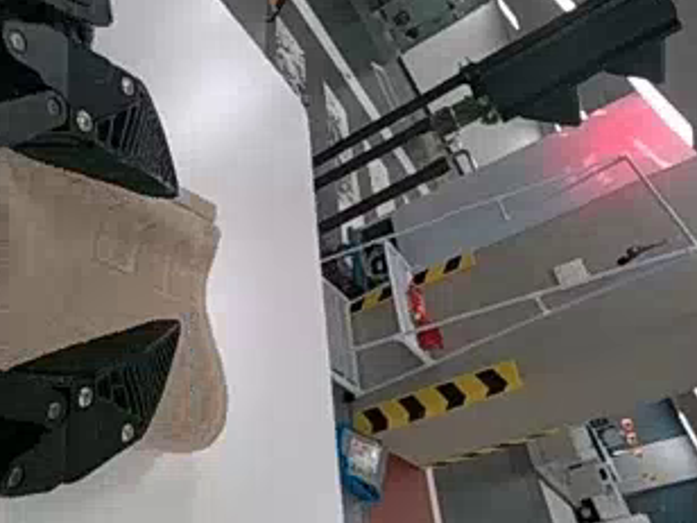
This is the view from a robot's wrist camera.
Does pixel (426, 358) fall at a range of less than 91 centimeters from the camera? No
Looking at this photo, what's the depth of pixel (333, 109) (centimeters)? Estimated at 453.7 centimeters.
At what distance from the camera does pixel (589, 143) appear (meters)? 2.453 meters, roughly.
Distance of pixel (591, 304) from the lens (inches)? It's about 78.6 inches away.
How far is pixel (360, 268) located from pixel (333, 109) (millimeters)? ~2242 millimeters
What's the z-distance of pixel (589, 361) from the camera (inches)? Somewhere near 77.6 inches.
